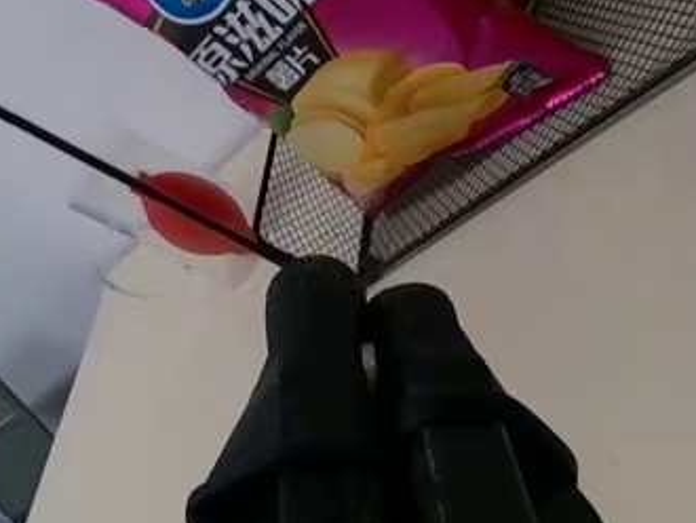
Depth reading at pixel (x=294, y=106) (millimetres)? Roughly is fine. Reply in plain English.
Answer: 344 millimeters.
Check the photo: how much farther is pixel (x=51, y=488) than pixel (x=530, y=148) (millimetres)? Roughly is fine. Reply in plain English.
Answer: Something like 350 millimeters.
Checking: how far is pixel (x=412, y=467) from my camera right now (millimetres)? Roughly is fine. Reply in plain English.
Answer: Somewhere near 69 millimeters.
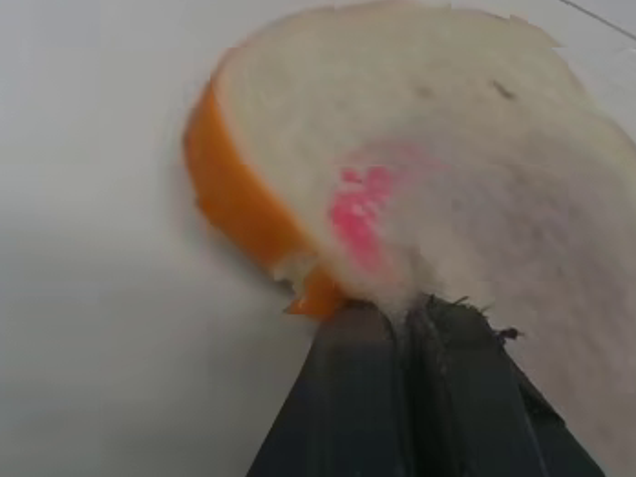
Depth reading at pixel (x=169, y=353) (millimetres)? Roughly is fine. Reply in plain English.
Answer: 102 millimeters.
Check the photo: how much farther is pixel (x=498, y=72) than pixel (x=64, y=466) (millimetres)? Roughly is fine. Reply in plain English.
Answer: Something like 47 millimeters.
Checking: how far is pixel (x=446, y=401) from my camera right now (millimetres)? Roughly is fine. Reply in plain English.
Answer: Somewhere near 69 millimeters.
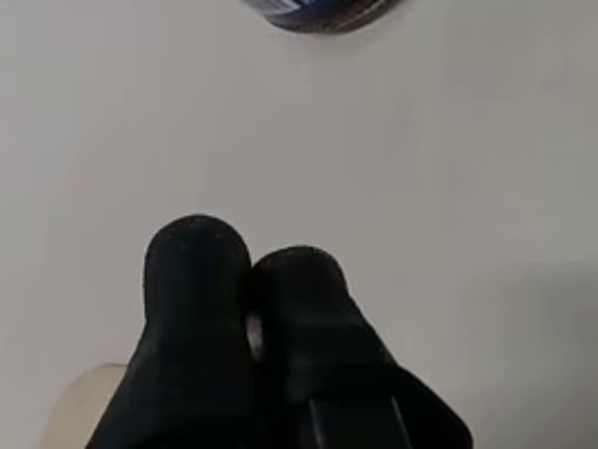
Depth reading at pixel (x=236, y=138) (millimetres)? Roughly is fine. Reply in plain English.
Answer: 221 millimeters.
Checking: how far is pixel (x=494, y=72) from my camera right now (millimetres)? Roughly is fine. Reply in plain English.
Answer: Somewhere near 168 millimeters.
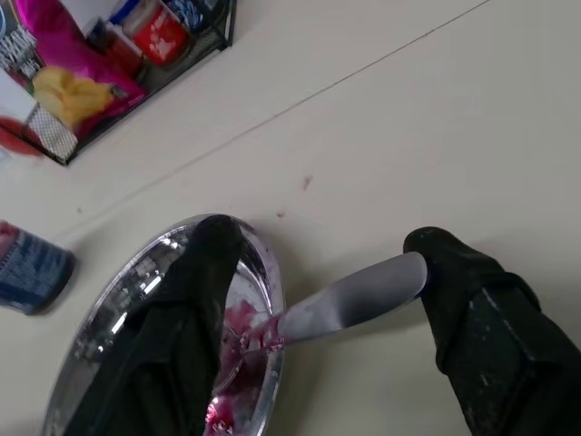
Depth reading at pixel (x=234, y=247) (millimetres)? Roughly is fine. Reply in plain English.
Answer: 98 millimeters.
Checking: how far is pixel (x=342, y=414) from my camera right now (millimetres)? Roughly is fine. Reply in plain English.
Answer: Somewhere near 117 millimeters.
